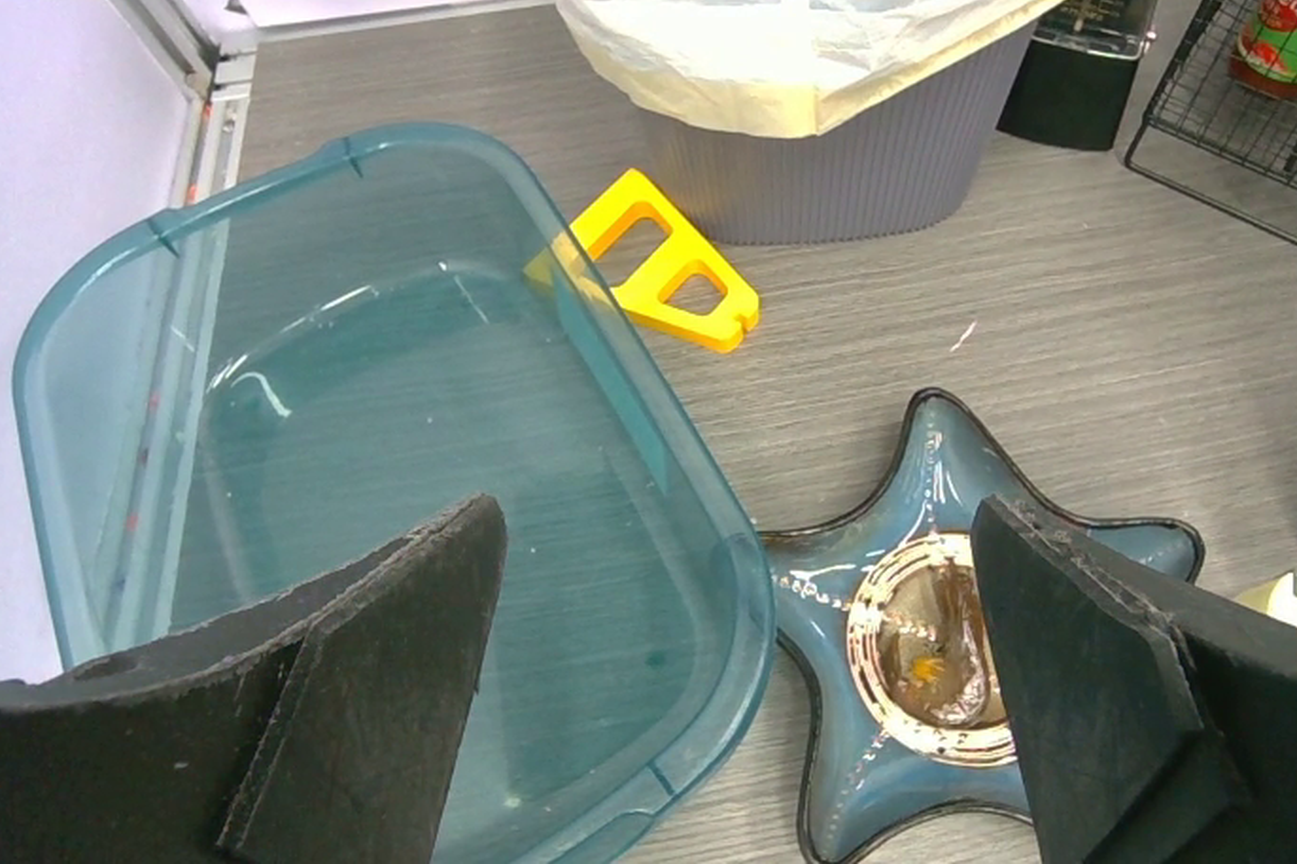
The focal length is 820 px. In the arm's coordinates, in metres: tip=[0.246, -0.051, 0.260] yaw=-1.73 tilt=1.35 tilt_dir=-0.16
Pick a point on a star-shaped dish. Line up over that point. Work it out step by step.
Star-shaped dish: pixel (880, 617)
Going straight down, the gripper lands at: (765, 677)
Offset right in the image ≈ 0.053 m
Offset up in the image ≈ 0.039 m
Image right, in the arm's axes = (cos(yaw), sin(yaw)) = (cos(-1.73), sin(-1.73)) = (-0.159, -0.987)
Image up, in the arm's axes = (-sin(yaw), cos(yaw)) = (0.987, -0.159)
Move = offset right × image right + offset up × image up = 0.053 × (-0.159, -0.987) + 0.039 × (0.987, -0.159) = (0.030, -0.059) m
Goal = tip + move = (0.246, -0.051) + (0.030, -0.059) = (0.276, -0.110) m
Length of the move = √(0.030² + (-0.059)²) = 0.066 m
Lined up to begin with (within 0.02 m)? 0.066 ≥ 0.02, so no
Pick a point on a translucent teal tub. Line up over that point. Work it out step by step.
Translucent teal tub: pixel (307, 367)
Going straight down, the gripper lands at: (765, 677)
Offset right in the image ≈ -0.260 m
Offset up in the image ≈ 0.184 m
Image right, in the arm's axes = (cos(yaw), sin(yaw)) = (cos(-1.73), sin(-1.73)) = (-0.159, -0.987)
Image up, in the arm's axes = (-sin(yaw), cos(yaw)) = (0.987, -0.159)
Move = offset right × image right + offset up × image up = -0.260 × (-0.159, -0.987) + 0.184 × (0.987, -0.159) = (0.223, 0.227) m
Goal = tip + move = (0.246, -0.051) + (0.223, 0.227) = (0.469, 0.176) m
Length of the move = √(0.223² + 0.227²) = 0.318 m
Lined up to begin with (within 0.02 m)? 0.318 ≥ 0.02, so no
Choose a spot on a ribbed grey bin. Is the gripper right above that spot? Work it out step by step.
Ribbed grey bin: pixel (857, 182)
Going straight down, the gripper lands at: (765, 677)
Offset right in the image ≈ 0.050 m
Offset up in the image ≈ 0.260 m
Image right, in the arm's axes = (cos(yaw), sin(yaw)) = (cos(-1.73), sin(-1.73)) = (-0.159, -0.987)
Image up, in the arm's axes = (-sin(yaw), cos(yaw)) = (0.987, -0.159)
Move = offset right × image right + offset up × image up = 0.050 × (-0.159, -0.987) + 0.260 × (0.987, -0.159) = (0.249, -0.091) m
Goal = tip + move = (0.246, -0.051) + (0.249, -0.091) = (0.495, -0.142) m
Length of the move = √(0.249² + (-0.091)²) = 0.265 m
Lined up (within 0.02 m)? 0.265 ≥ 0.02, so no
